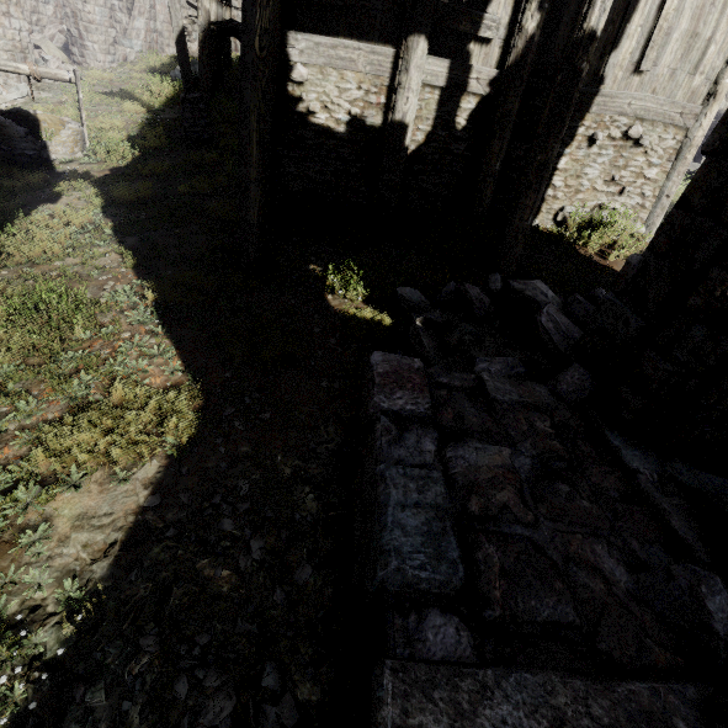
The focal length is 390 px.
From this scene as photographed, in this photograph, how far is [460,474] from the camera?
2.97m

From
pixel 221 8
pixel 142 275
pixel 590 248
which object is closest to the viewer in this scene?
pixel 142 275

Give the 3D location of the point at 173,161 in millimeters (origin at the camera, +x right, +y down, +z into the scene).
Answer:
(-5252, -5544, 10656)

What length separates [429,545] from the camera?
2.36 meters

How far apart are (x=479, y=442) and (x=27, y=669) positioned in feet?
11.6

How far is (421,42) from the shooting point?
6775 millimetres

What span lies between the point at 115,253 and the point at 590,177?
33.5ft

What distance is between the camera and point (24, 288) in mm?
5554

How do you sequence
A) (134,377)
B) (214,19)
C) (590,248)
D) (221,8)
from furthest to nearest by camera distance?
(221,8) → (214,19) → (590,248) → (134,377)

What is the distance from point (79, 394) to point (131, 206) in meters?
5.95

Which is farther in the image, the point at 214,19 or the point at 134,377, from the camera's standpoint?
the point at 214,19

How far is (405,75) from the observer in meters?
7.02

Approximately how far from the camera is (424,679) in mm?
1852

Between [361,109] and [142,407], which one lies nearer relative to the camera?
[142,407]

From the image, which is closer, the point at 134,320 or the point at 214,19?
the point at 134,320

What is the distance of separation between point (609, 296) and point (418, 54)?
18.6ft

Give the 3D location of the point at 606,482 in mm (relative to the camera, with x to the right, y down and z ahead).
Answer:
(1993, 973, 3298)

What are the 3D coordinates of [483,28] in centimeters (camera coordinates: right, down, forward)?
(212, -598, 703)

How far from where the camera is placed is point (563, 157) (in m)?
8.80

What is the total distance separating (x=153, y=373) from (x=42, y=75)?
10362 millimetres

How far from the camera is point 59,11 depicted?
20.3m

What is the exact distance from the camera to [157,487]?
366cm

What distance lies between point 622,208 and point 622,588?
1011 cm
